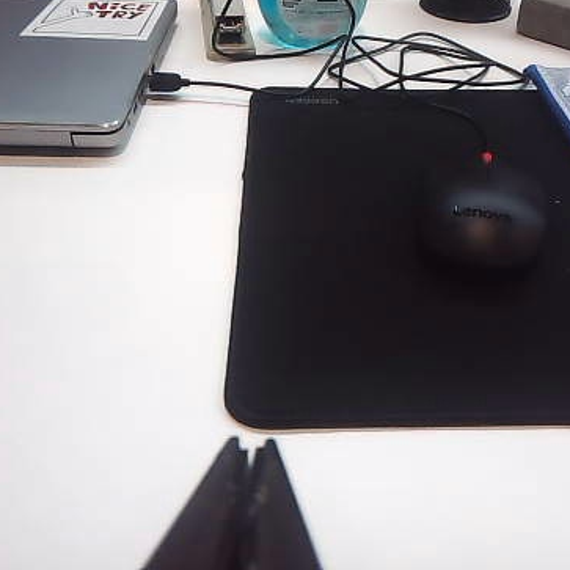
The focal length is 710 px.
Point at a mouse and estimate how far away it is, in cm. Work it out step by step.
Location: (479, 209)
Endpoints: (416, 211), (545, 211)
Span in the image = 545 - 416 = 129 px
Physical span ~ 6.0 cm
Distance = focal length * physical span / span in the image = 710 * 6.0 / 129 = 33.0 cm
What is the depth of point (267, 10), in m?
0.554
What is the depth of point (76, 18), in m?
0.547
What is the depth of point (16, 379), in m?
0.278
